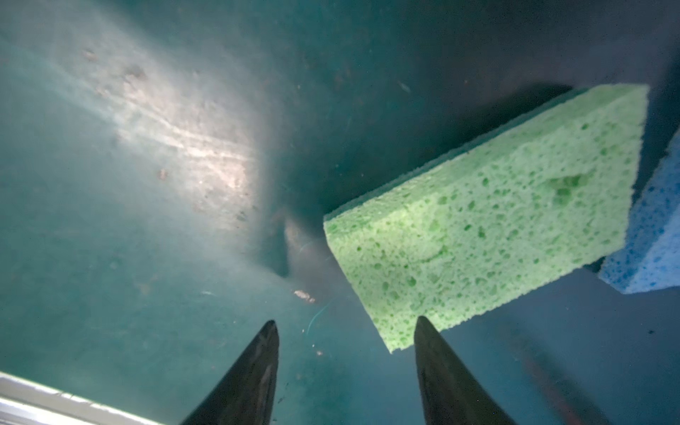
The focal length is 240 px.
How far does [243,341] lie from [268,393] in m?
0.052

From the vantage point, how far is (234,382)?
0.210 feet

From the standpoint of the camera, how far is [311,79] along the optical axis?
82mm

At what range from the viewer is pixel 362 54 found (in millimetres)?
81

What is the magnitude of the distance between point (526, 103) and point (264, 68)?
4.04 inches

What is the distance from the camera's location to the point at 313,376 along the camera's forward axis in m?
0.148

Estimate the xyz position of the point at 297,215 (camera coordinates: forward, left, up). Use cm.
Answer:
(10.2, 1.9, -0.8)

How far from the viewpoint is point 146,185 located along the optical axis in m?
0.088

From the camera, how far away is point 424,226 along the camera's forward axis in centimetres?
8.5

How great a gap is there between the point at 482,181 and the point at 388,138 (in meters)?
0.037

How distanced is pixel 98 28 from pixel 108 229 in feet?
0.215

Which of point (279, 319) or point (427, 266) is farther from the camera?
point (279, 319)

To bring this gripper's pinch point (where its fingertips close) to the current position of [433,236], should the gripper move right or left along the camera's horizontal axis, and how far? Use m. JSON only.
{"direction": "right", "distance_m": 0.035}

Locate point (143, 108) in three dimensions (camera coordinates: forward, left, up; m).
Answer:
(0.078, 0.065, 0.027)

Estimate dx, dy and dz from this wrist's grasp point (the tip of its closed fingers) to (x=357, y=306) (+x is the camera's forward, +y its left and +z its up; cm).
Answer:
(3.6, -1.0, -0.6)

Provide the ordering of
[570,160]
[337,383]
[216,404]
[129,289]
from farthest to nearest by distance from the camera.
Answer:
[337,383] → [129,289] → [570,160] → [216,404]

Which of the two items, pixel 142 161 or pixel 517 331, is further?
pixel 517 331

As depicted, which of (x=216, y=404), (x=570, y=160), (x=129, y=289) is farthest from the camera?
(x=129, y=289)

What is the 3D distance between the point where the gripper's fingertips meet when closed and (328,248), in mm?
33

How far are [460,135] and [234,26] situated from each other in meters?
0.089

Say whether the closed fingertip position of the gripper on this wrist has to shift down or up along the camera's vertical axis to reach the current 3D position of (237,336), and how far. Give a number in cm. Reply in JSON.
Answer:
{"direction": "down", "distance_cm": 1.9}

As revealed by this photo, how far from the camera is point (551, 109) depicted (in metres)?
0.090

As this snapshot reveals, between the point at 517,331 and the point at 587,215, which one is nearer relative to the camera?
the point at 587,215

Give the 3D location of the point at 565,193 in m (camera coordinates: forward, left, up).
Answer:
(0.089, -0.084, 0.001)

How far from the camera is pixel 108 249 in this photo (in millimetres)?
96

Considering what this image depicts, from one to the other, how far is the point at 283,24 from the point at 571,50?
4.24 inches

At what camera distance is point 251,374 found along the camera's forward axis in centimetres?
6.9
